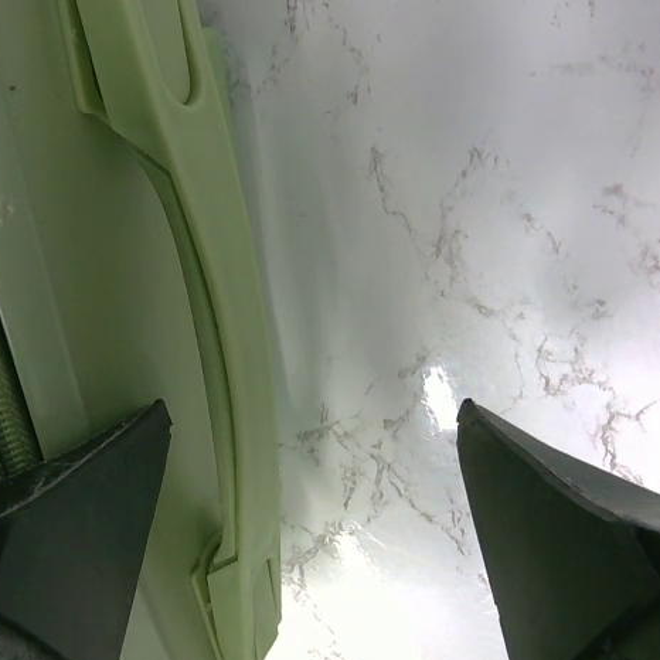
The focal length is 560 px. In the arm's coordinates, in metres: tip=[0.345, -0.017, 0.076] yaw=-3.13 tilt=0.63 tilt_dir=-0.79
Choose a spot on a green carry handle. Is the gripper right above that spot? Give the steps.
Green carry handle: at (143, 55)
Where the gripper would land: (389, 333)
Offset right in the image: about -0.027 m
Offset up in the image: about 0.087 m
Image right, in the arm's axes = (cos(yaw), sin(yaw)) = (cos(-3.13), sin(-3.13)) = (-1.000, -0.012)
Image up, in the arm's axes = (-sin(yaw), cos(yaw)) = (0.012, -1.000)
Move = offset right * image right + offset up * image up = -0.027 * (-1.000, -0.012) + 0.087 * (0.012, -1.000) = (0.028, -0.087) m
Target = tip + move = (0.345, -0.017) + (0.028, -0.087) = (0.373, -0.104) m
Distance to move = sqrt(0.028^2 + (-0.087)^2) = 0.091 m
Lined up (within 0.02 m)? 0.091 >= 0.02, so no
